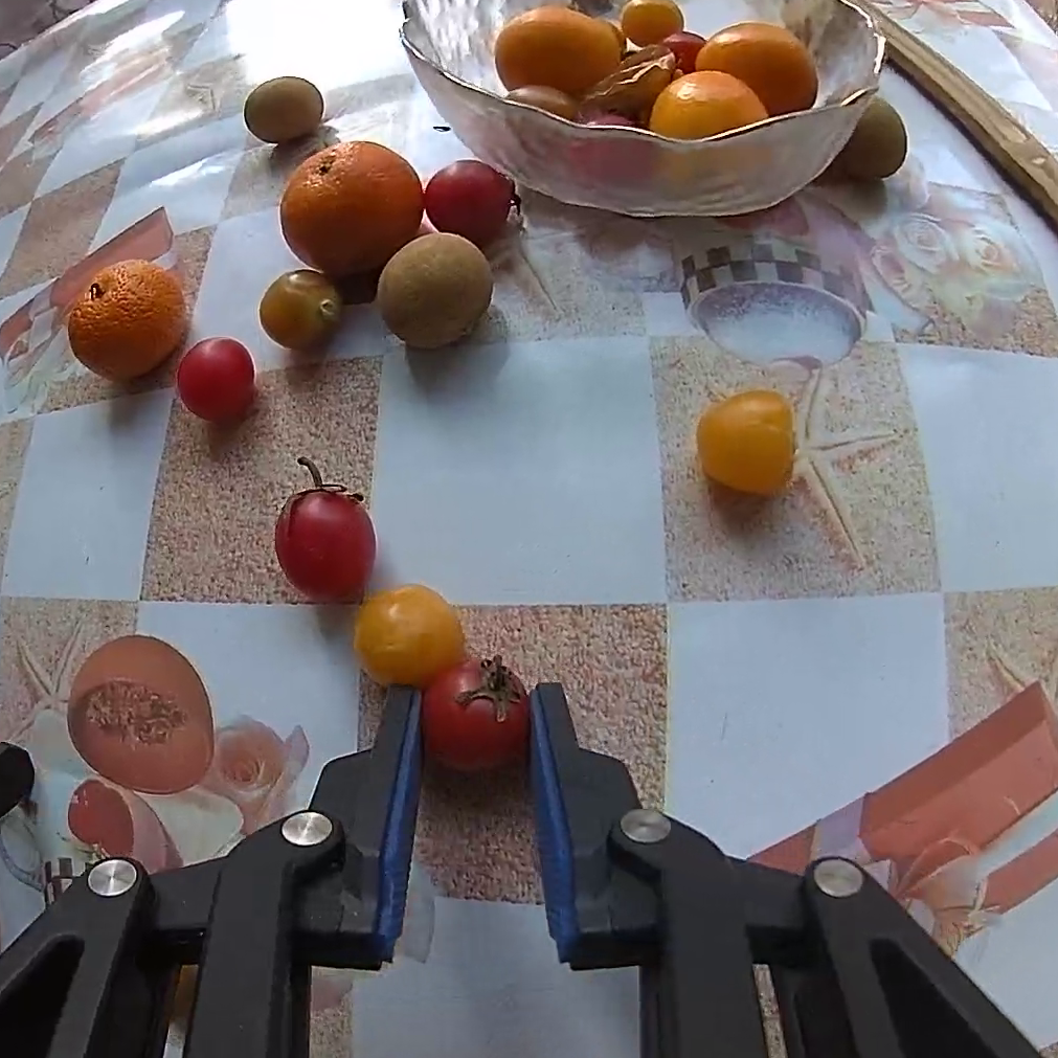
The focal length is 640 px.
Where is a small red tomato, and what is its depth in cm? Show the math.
Position in the image: (327, 540)
Opposite edges: (307, 596), (343, 487)
Apparent size = √((343 - 307)² + (596 - 487)²) = 115 px
Actual size ≈ 2.4 cm
Distance from the camera = focal length × actual size / apparent size = 640 × 2.4 / 115 = 13.4 cm
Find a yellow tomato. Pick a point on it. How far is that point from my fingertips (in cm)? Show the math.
Where the fingertips would meet: at (475, 721), depth ≈ 12.9 cm
Yellow tomato: at (408, 634), depth ≈ 12.2 cm
Forward = object depth - fingertip depth = 12.2 - 12.9 = -0.7 cm
Right of the fingertips ≈ -1.3 cm
Down from the fingertips ≈ -1.9 cm
Distance = √(forward² + right² + down²) = √((-0.7)² + (-1.3)² + (-1.9)²) = 2.4 cm
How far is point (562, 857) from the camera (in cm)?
7.7
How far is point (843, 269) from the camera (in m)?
0.137
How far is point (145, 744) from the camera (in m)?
0.145
